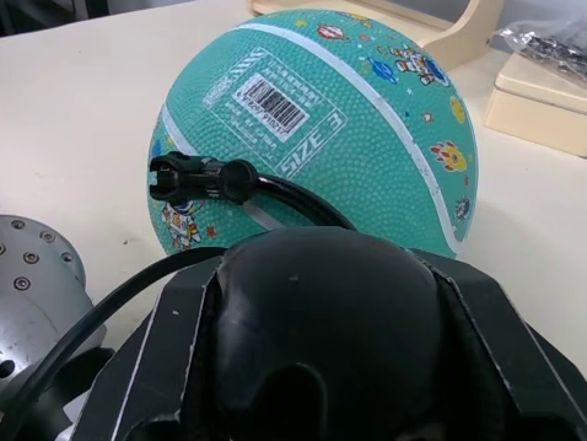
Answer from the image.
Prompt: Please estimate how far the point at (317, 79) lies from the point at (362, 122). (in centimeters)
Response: About 2.7 centimeters.

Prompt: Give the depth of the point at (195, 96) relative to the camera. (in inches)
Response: About 9.0 inches.

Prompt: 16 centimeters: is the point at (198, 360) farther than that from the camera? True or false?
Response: False.

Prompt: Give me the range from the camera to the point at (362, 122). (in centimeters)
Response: About 20.9 centimeters.

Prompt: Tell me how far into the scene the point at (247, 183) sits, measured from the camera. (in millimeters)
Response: About 184 millimeters.

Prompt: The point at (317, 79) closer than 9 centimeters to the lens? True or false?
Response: False.

